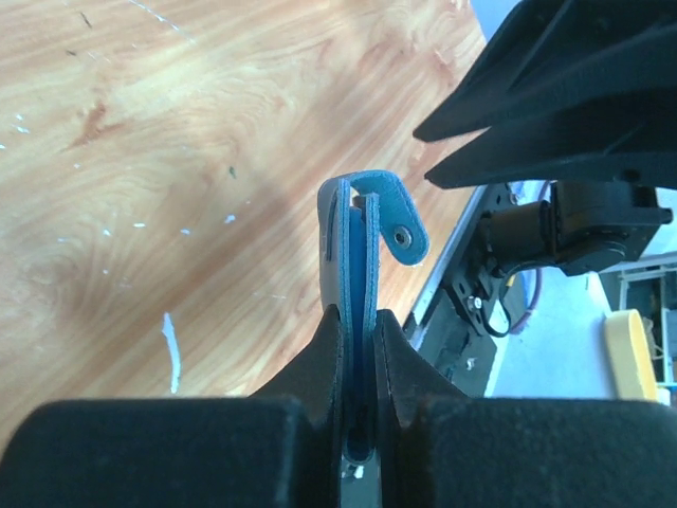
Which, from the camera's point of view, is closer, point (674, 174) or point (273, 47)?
point (674, 174)

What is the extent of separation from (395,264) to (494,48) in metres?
0.173

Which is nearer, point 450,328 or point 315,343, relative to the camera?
point 315,343

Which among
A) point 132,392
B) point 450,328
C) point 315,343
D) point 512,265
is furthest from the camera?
point 512,265

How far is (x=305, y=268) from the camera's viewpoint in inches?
10.54

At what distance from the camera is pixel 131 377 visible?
0.615ft

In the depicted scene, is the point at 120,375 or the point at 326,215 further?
the point at 120,375

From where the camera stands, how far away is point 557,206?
37.9 cm

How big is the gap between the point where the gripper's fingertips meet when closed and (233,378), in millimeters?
101

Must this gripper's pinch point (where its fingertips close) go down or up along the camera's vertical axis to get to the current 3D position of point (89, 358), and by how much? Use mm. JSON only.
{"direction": "down", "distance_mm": 19}

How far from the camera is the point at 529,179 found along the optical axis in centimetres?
19.1

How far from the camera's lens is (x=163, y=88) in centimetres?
22.2

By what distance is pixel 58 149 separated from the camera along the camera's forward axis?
0.183 m

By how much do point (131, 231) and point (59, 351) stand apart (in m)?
0.055

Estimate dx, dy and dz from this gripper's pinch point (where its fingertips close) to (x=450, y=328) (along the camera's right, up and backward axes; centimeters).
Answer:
(8.4, -4.2, -22.6)

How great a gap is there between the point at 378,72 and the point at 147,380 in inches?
11.19

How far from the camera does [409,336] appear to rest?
1.090ft

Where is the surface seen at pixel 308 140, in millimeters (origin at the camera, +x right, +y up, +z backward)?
(-18, 71, -290)

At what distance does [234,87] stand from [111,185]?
3.68 inches

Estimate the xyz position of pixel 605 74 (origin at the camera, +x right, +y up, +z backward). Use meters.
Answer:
(0.092, 0.062, -0.150)

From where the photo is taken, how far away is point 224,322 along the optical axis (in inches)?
8.77

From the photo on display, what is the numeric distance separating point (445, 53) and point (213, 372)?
40.1 cm

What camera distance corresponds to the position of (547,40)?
170mm

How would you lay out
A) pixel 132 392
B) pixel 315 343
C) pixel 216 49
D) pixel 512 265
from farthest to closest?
pixel 512 265
pixel 216 49
pixel 132 392
pixel 315 343

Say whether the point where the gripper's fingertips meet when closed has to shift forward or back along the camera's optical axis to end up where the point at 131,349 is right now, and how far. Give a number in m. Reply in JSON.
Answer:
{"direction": "forward", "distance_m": 0.041}

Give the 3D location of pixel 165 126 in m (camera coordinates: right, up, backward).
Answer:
(-0.080, 0.059, -0.219)

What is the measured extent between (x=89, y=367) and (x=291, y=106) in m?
0.183
